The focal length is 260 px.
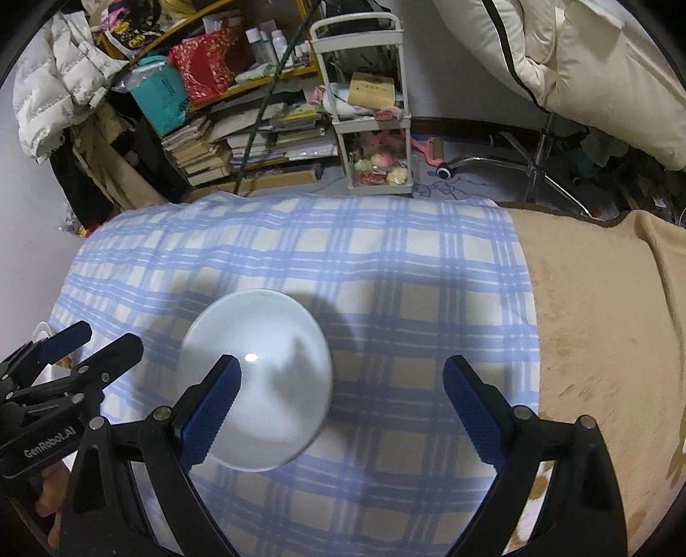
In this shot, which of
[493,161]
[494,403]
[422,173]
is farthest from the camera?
[422,173]

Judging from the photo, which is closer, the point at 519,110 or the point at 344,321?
the point at 344,321

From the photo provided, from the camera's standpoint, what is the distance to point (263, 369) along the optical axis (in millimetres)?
174

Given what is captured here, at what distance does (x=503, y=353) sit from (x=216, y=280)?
0.828 feet

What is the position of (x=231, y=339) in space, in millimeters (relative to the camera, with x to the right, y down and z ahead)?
(-79, 39, 174)

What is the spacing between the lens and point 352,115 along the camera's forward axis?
555mm

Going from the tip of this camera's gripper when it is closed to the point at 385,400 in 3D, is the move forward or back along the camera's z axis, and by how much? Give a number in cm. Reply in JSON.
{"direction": "forward", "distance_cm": 2.7}

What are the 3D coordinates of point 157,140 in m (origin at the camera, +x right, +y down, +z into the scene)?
(-0.783, -0.611, 0.788)

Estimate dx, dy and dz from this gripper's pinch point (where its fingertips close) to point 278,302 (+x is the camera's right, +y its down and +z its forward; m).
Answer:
(-0.039, -0.026, 0.026)

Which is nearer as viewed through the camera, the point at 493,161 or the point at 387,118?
the point at 387,118

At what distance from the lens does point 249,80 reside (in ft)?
2.00

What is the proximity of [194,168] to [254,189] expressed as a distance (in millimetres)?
282

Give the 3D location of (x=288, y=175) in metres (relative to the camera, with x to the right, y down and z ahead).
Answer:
(-0.198, -0.407, 0.908)

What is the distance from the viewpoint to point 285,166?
92.9 centimetres

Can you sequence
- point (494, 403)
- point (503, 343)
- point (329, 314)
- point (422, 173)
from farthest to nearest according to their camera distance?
1. point (422, 173)
2. point (329, 314)
3. point (503, 343)
4. point (494, 403)

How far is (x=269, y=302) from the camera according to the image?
15.9 centimetres

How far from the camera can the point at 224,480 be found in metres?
0.15

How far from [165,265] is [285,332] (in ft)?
0.70

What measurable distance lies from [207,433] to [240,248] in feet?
0.68

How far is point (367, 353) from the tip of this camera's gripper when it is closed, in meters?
0.05

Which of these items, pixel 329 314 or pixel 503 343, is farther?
pixel 329 314

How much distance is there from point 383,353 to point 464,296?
2.96 inches

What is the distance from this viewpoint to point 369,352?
17.6cm

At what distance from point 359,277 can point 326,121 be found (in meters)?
0.78

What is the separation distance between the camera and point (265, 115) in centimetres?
72.3

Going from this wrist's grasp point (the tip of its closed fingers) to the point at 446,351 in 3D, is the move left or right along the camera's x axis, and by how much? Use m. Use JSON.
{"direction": "right", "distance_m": 0.069}

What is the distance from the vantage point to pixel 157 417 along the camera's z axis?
6.0 cm
